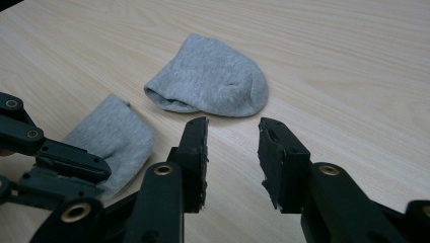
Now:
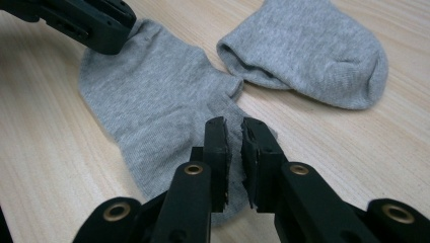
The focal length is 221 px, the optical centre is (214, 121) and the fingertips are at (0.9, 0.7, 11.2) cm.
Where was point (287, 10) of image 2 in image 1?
[193, 55]
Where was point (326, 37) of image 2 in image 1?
[218, 70]
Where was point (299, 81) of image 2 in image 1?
[203, 104]
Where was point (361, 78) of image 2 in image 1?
[242, 94]
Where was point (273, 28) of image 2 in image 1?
[185, 69]
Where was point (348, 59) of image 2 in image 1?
[231, 83]
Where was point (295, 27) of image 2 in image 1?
[199, 66]
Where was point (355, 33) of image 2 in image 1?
[235, 64]
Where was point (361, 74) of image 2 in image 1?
[241, 91]
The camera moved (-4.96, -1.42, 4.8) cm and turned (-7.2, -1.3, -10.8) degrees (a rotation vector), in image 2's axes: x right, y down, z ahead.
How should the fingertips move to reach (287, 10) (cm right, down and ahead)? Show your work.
In image 1: (193, 55)
Lens distortion: small
With the camera's turn undone = (193, 55) rotated by (7.2, 1.3, 10.8) degrees = (213, 21)
Disparity in x = 213 − 287 = -74 px
Pixels from centre = 213 − 214 = -1 px
Depth = (focal length × move right − pixels from centre × move ahead) ÷ disparity = (221 × (-4.96) − (-1) × 4.8) ÷ (-74) = (-1096.16 − (-4.8)) ÷ (-74) = -1091.36 ÷ (-74) = 14.7 cm
Right of the camera = (x − centre x) × depth ÷ focal length = (287 − 214) × 14.7 ÷ 221 = 4.9 cm
Down from the camera = (y − centre y) × depth ÷ focal length = (10 − 121) × 14.7 ÷ 221 = -7.4 cm
Offset = (right, down, depth) − fingertips = (4.9, -7.4, 14.7) − (0.9, 0.7, 11.2) = (4.0, -8.1, 3.5) cm
Between the fingers? no
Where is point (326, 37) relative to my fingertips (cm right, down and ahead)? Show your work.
In image 1: (218, 70)
Lens distortion: small
With the camera's turn undone = (218, 70) rotated by (7.2, 1.3, 10.8) degrees = (236, 42)
Disparity in x = 236 − 326 = -90 px
Pixels from centre = 236 − 214 = 22 px
Depth = (focal length × move right − pixels from centre × move ahead) ÷ disparity = (221 × (-4.96) − 22 × 4.8) ÷ (-90) = (-1096.16 − 105.6) ÷ (-90) = -1201.76 ÷ (-90) = 13.4 cm
Right of the camera = (x − centre x) × depth ÷ focal length = (326 − 214) × 13.4 ÷ 221 = 6.8 cm
Down from the camera = (y − centre y) × depth ÷ focal length = (37 − 121) × 13.4 ÷ 221 = -5.1 cm
Offset = (right, down, depth) − fingertips = (6.8, -5.1, 13.4) − (0.9, 0.7, 11.2) = (5.9, -5.8, 2.2) cm
Between the fingers? no
